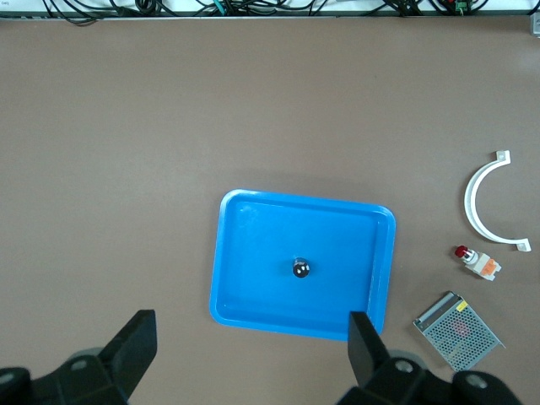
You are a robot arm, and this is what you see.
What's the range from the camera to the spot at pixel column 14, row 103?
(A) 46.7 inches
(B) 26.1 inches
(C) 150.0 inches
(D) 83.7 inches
(B)
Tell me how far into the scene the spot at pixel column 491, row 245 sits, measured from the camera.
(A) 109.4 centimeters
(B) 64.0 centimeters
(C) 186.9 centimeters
(B)
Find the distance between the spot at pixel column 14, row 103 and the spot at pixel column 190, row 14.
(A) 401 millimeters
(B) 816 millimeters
(A)
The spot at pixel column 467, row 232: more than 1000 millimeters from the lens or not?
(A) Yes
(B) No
(B)
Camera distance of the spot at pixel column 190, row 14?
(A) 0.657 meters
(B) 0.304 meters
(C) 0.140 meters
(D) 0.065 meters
(A)
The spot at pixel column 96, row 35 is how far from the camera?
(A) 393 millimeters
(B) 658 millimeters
(B)
